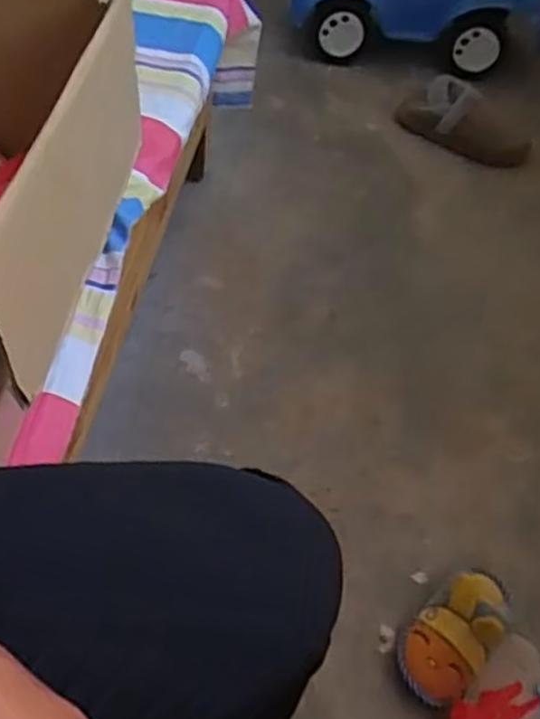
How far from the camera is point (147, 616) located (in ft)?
0.969

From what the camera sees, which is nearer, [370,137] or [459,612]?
[459,612]

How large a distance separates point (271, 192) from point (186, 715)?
113.7cm

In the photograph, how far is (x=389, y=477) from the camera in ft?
3.097

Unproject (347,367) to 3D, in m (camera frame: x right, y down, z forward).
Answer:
(0.115, 0.012, 1.050)

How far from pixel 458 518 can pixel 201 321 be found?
0.461 m

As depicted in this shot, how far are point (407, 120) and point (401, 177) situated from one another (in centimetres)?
14.1

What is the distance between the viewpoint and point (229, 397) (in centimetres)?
99.1

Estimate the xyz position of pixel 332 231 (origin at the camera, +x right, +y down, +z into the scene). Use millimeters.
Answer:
(109, -226, 1234)

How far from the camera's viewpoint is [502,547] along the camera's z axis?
2.950 ft

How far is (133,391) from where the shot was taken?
999mm

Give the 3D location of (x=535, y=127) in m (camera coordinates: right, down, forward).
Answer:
(0.549, -0.480, 1.482)

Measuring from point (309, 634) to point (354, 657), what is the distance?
20.28 inches

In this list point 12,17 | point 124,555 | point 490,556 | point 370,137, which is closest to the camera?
point 124,555

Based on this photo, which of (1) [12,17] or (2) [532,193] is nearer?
(1) [12,17]

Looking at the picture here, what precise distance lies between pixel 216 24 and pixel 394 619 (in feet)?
2.668

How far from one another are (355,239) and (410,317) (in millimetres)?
188

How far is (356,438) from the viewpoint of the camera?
97.2 centimetres

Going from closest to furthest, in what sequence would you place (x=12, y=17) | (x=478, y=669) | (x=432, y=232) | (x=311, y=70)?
(x=12, y=17)
(x=478, y=669)
(x=432, y=232)
(x=311, y=70)

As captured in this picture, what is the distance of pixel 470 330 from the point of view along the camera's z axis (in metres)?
1.143

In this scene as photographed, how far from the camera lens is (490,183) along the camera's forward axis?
1.383m

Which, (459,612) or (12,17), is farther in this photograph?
(459,612)

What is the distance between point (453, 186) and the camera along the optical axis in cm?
137.5
